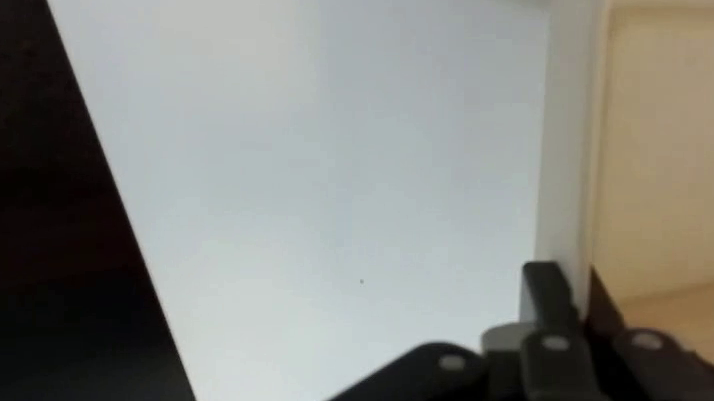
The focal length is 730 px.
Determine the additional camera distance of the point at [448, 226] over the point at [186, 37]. 4.7 cm
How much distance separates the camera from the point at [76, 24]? 20.4 cm
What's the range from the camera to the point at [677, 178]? 21.3 cm
